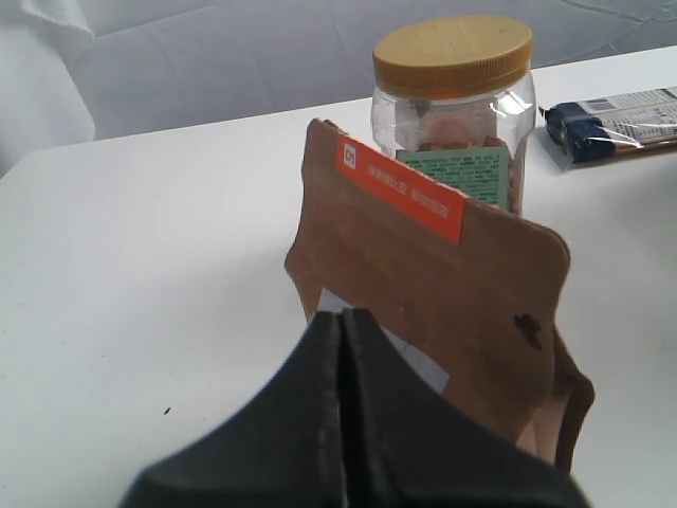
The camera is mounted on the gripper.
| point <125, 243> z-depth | 478 millimeters |
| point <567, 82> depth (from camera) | 595 millimeters |
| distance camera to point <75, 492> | 290 millimeters |
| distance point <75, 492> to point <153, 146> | 431 millimeters |
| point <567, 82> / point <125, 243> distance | 503 millimeters |
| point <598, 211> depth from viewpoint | 403 millimeters |
